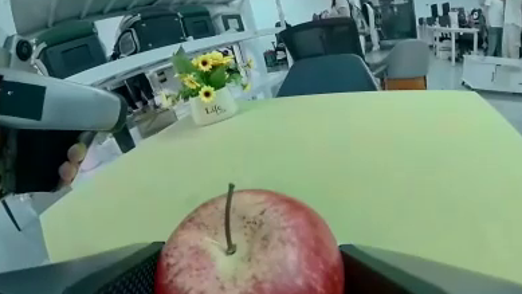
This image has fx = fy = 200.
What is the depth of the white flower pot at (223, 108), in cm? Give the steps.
Real span: about 11.1 cm
Edges: (192, 114), (233, 100)
Span in pixels = sqrt((233 - 192)^2 + (114 - 100)^2) = 43 px
Distance from the camera = focal length * real span / span in pixels = 200 * 11.1 / 43 = 51.6 cm
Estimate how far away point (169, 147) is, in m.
0.466
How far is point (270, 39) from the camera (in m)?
5.313
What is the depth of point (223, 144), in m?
0.399
